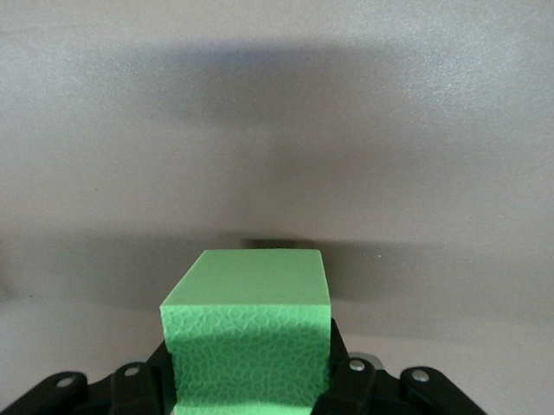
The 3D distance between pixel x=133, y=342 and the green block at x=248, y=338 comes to 16.4 centimetres.
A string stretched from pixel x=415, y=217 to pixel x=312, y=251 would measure 5.6 centimetres.
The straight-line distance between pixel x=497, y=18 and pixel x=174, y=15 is 14.3 centimetres.
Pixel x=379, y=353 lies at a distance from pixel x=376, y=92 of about 15.4 centimetres.
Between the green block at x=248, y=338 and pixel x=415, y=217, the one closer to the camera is the green block at x=248, y=338.
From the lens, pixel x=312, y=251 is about 17.4 centimetres away.
